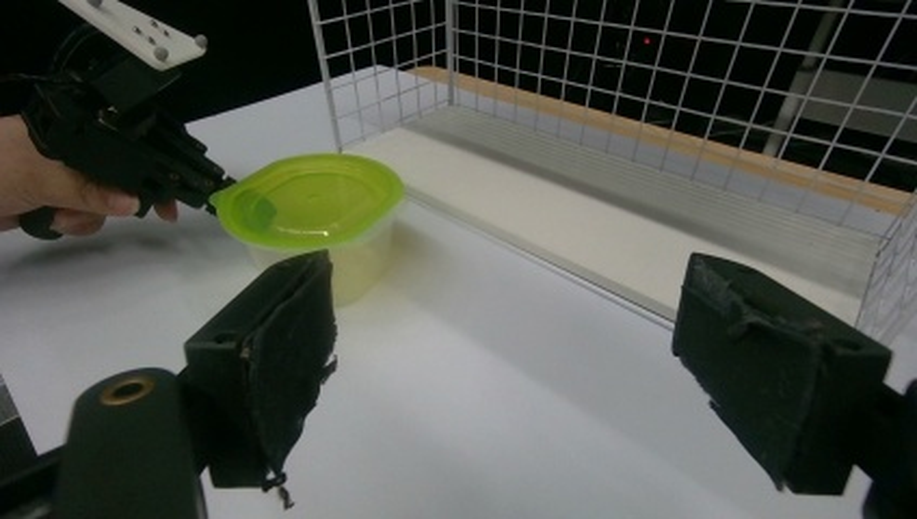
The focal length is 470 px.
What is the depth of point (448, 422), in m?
0.23
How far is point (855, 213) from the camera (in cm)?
36.5
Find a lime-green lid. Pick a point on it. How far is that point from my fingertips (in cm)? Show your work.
Where the fingertips would meet: pixel (494, 286), depth: about 11.2 cm
Lime-green lid: pixel (314, 200), depth: about 32.3 cm
Forward = object depth - fingertip depth = 32.3 - 11.2 = 21.1 cm
Right of the fingertips: about -10.7 cm
Down from the fingertips: about -4.7 cm
Distance = sqrt(forward^2 + right^2 + down^2) = sqrt(21.1^2 + (-10.7)^2 + (-4.7)^2) = 24.1 cm
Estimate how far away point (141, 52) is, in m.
0.26
